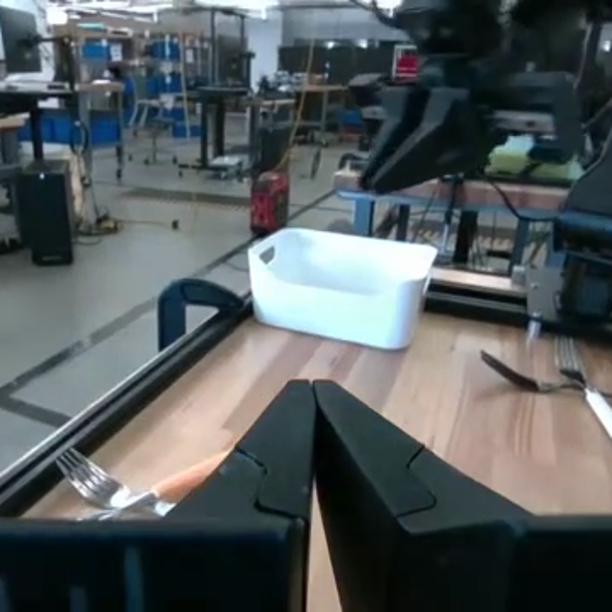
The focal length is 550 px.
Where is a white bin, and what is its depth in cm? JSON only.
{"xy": [330, 305], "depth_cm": 58.1}
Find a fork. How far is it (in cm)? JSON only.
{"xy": [568, 359], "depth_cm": 57.2}
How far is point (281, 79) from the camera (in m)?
4.82
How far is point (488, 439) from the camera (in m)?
0.44
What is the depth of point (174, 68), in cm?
502.4
